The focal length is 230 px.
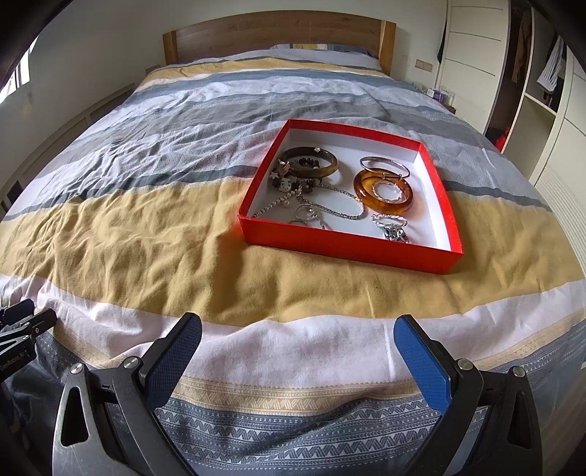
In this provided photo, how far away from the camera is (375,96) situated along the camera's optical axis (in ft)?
1.854

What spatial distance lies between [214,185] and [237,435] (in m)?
0.252

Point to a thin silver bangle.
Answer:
[385, 167]

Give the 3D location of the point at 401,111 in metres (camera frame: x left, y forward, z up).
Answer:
(-0.275, 0.471, 0.367)

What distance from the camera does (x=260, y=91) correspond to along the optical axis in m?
0.559

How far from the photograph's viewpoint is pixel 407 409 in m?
0.107

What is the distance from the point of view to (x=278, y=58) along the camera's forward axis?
3.380ft

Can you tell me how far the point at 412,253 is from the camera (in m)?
0.173

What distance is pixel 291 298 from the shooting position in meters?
0.176

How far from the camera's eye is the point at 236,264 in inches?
7.41

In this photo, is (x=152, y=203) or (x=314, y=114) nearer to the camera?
(x=152, y=203)

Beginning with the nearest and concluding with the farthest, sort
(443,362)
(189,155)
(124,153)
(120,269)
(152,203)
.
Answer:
1. (443,362)
2. (120,269)
3. (152,203)
4. (189,155)
5. (124,153)

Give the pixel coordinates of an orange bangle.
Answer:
(382, 189)

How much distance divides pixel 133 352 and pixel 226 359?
8.3 centimetres

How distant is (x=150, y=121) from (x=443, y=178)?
0.699m

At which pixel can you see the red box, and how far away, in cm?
[348,193], 24.9 cm

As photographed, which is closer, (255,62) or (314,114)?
(314,114)

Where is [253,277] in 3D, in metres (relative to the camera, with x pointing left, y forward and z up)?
(0.036, 0.183, -0.023)

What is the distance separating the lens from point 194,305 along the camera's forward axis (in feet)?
0.523

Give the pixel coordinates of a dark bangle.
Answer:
(311, 164)

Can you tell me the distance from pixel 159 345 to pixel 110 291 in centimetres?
14.8
